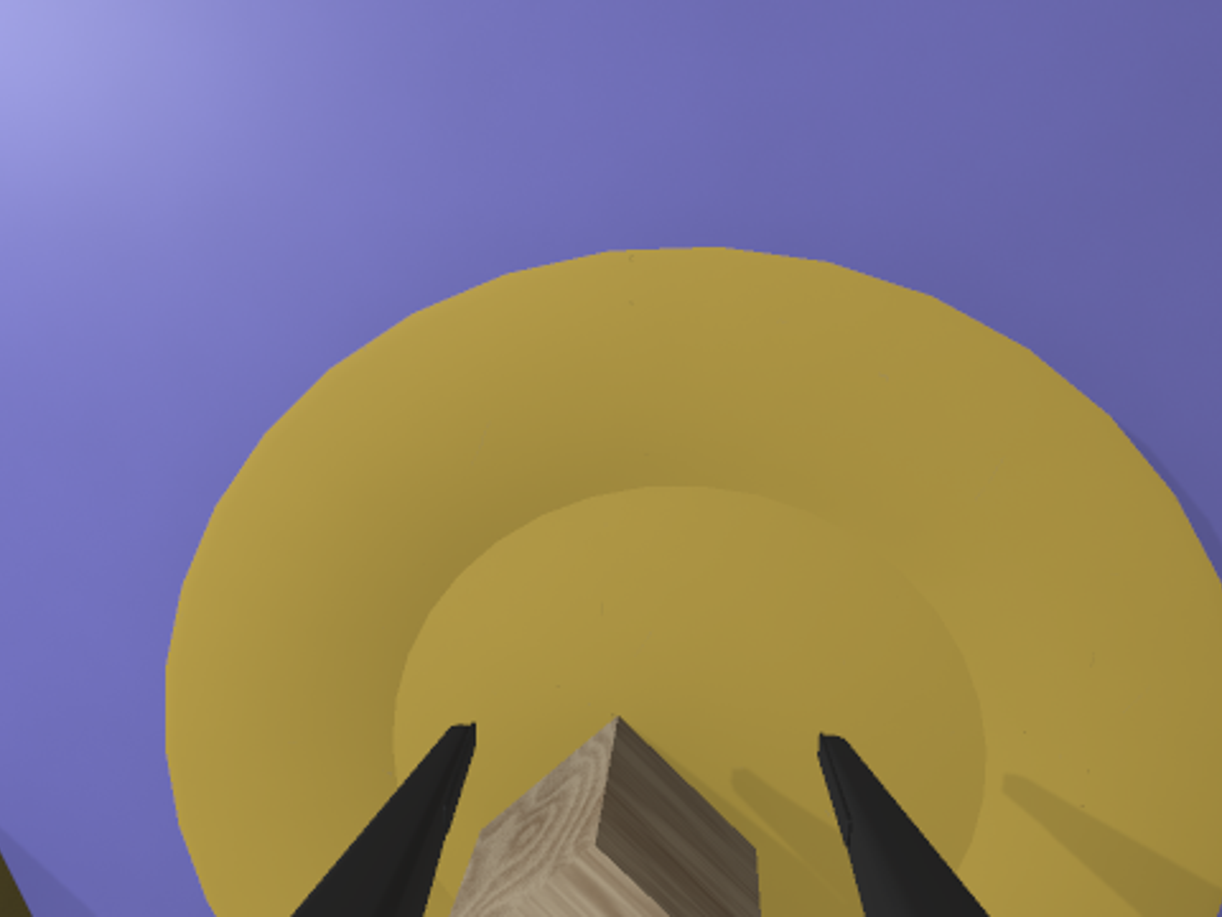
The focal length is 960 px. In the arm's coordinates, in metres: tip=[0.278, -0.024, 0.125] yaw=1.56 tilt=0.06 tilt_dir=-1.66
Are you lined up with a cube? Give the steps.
Cube: pixel (612, 844)
Where the gripper would land: (661, 615)
Error right in the image ≈ -0.007 m
Error up in the image ≈ -0.029 m
Image right, in the arm's axes = (cos(yaw), sin(yaw)) = (cos(1.56), sin(1.56)) = (0.011, 1.000)
Image up, in the arm's axes = (-sin(yaw), cos(yaw)) = (-1.000, 0.011)
Move = error right × image right + error up × image up = -0.007 × (0.011, 1.000) + (-0.029) × (-1.000, 0.011) = (0.029, -0.007) m
Target = tip + move = (0.278, -0.024) + (0.029, -0.007) = (0.307, -0.031) m
Distance to move = √(0.029² + (-0.007)²) = 0.030 m
Lined up (within 0.02 m)? 0.030 ≥ 0.02, so no
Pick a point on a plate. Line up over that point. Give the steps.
Plate: pixel (714, 592)
Where the gripper would land: (661, 615)
Error right in the image ≈ 0.012 m
Error up in the image ≈ 0.007 m
Image right, in the arm's axes = (cos(yaw), sin(yaw)) = (cos(1.56), sin(1.56)) = (0.011, 1.000)
Image up, in the arm's axes = (-sin(yaw), cos(yaw)) = (-1.000, 0.011)
Move = error right × image right + error up × image up = 0.012 × (0.011, 1.000) + 0.007 × (-1.000, 0.011) = (-0.007, 0.012) m
Target = tip + move = (0.278, -0.024) + (-0.007, 0.012) = (0.271, -0.012) m
Distance to move = √((-0.007)² + 0.012²) = 0.014 m
Lined up already (within 0.02 m)? 0.014 < 0.02, so yes
